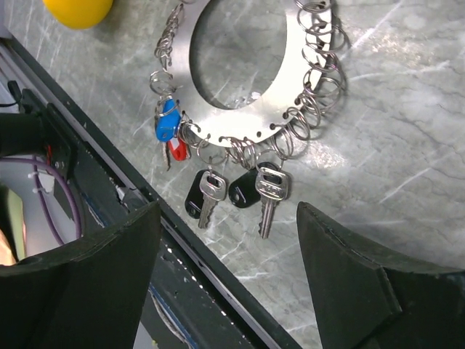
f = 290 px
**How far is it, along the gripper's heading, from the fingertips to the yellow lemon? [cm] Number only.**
21.2

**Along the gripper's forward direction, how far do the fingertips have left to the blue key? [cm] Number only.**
10.3

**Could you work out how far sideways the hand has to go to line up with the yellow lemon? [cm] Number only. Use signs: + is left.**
+15.3

